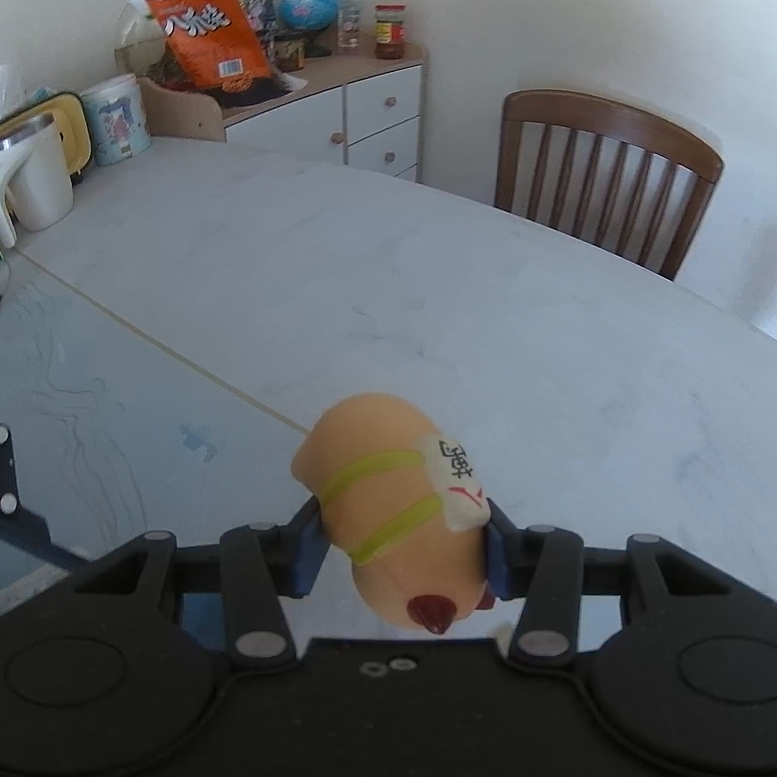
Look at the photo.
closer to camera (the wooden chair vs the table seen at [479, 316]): table
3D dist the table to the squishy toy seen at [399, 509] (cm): 25
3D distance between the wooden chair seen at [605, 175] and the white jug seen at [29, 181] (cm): 100
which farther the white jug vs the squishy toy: white jug
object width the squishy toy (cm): 4
